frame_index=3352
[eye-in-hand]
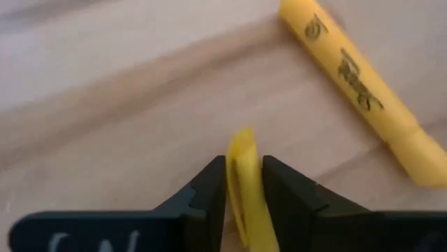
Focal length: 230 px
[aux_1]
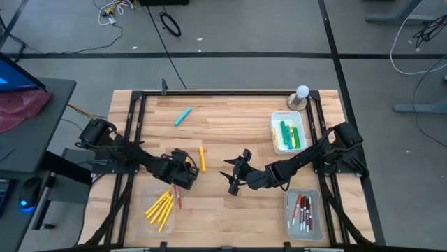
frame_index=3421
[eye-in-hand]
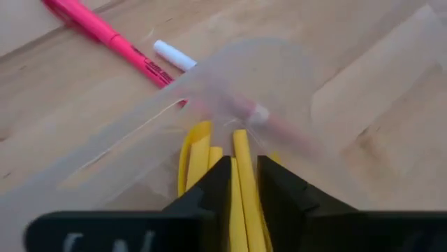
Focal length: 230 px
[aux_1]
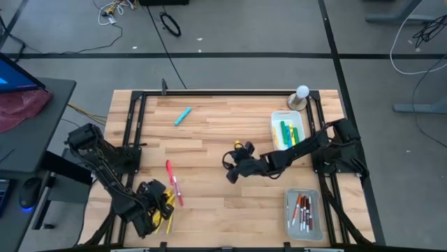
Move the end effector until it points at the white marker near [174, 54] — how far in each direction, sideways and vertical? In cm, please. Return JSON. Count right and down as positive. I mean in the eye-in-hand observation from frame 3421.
{"right_cm": -4.5, "down_cm": -5.0}
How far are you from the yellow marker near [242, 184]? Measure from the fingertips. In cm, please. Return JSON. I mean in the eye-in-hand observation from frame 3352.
{"result_cm": 0.9}
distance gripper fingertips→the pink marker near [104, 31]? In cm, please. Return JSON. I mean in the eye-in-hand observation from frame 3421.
{"result_cm": 12.8}
